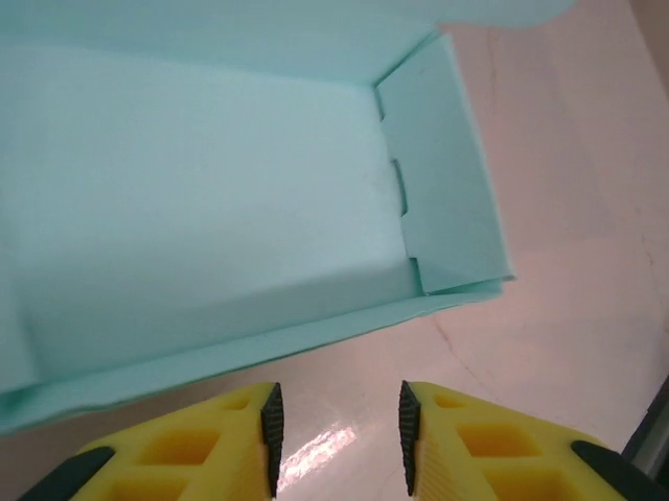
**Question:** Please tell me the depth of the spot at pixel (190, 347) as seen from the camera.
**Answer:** 124 mm

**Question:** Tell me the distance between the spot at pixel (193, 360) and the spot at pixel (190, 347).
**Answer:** 7 mm

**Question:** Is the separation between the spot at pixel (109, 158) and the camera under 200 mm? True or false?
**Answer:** true

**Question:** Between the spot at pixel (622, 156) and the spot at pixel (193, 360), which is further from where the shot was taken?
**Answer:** the spot at pixel (622, 156)

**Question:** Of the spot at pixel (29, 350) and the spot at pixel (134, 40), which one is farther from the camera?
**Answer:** the spot at pixel (134, 40)

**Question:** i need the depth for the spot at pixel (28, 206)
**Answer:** 109 mm

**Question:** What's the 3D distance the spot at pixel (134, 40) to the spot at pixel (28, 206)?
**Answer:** 63 mm

